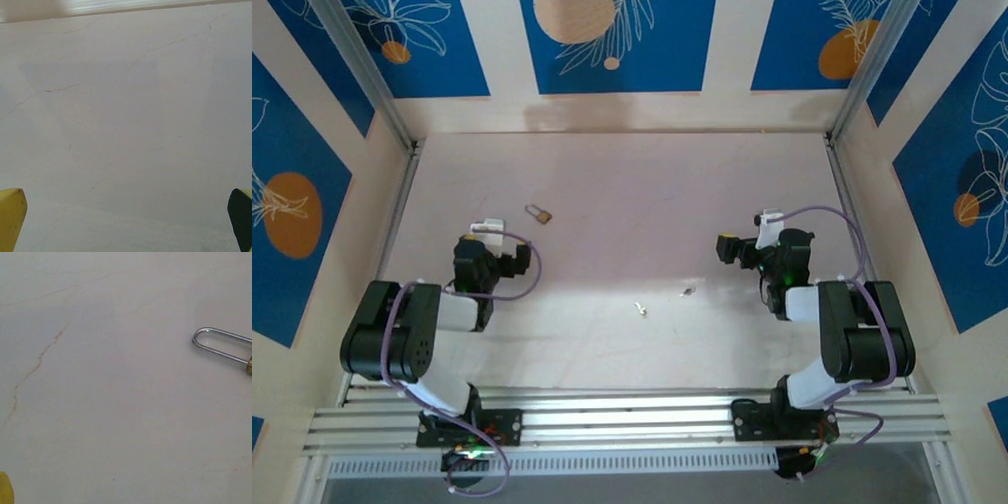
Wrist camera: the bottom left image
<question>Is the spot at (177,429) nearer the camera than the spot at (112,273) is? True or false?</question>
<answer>True.</answer>
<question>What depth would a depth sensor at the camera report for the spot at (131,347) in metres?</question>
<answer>It's roughly 0.229 m from the lens.</answer>
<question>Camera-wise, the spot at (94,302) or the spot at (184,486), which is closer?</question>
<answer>That's the spot at (184,486).</answer>
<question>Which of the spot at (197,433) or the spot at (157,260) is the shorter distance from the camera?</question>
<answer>Should be the spot at (197,433).</answer>
